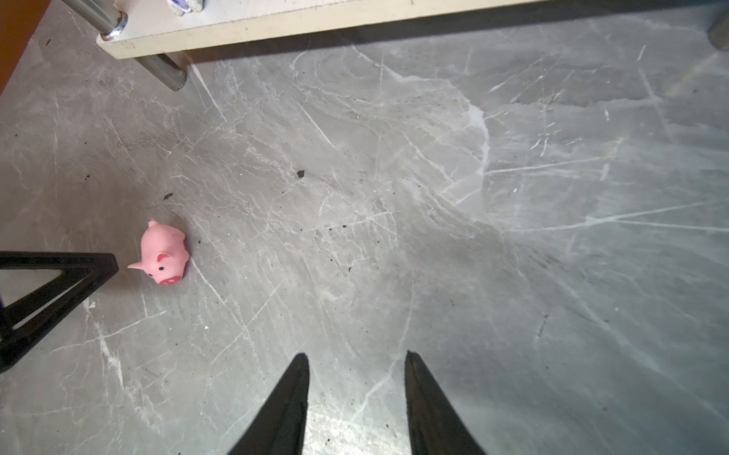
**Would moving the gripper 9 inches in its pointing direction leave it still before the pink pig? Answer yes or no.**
no

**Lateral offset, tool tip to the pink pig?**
left 5.9 inches

